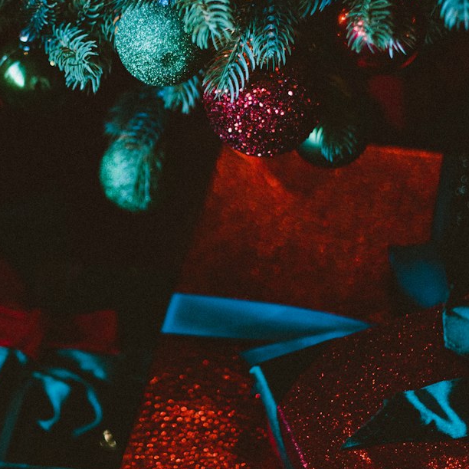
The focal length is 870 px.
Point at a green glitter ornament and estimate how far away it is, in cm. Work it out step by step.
Location: (155, 44)
Edges: (127, 8), (182, 80)
Size in the image = √((182 - 127)² + (80 - 8)²) = 91 px
Actual size ≈ 6.6 cm
Depth = focal length × actual size / size in the image = 870 × 6.6 / 91 = 63.1 cm
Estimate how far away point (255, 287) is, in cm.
76.6
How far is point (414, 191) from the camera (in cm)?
78.0
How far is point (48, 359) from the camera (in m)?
0.82
